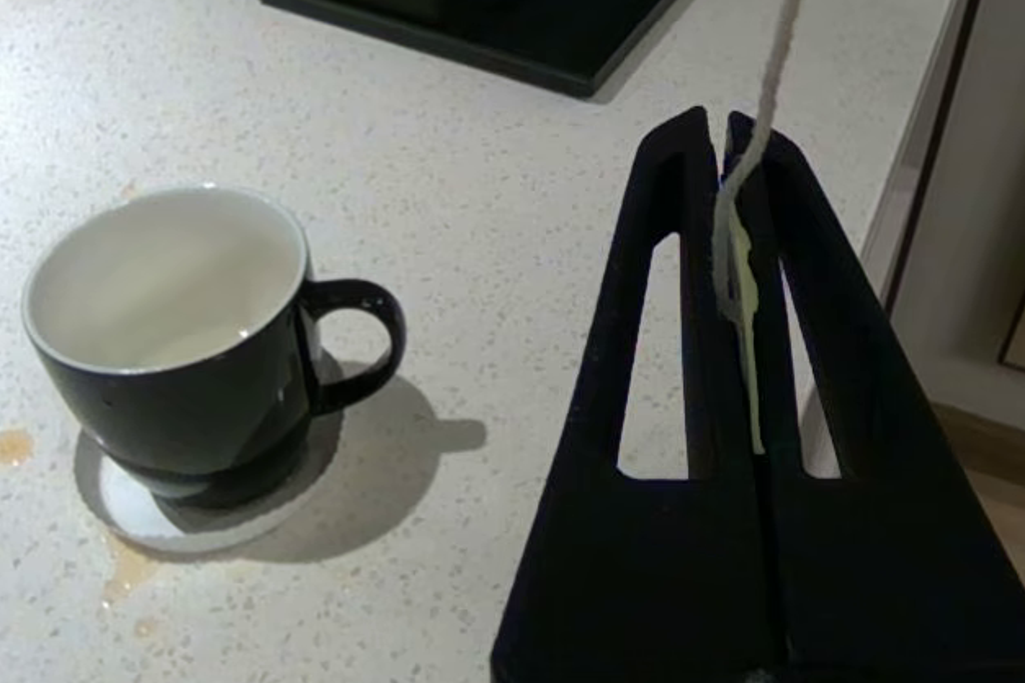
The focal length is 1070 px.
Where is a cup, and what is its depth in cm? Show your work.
Location: (177, 339)
Endpoints: (99, 215), (306, 437)
Span in the image = √((306 − 99)² + (437 − 215)²) = 304 px
Physical span ≈ 10.8 cm
Depth = focal length × physical span / span in the image = 1070 × 10.8 / 304 = 38.0 cm
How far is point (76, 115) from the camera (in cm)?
56.7
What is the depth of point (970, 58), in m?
1.015
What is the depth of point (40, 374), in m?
0.447
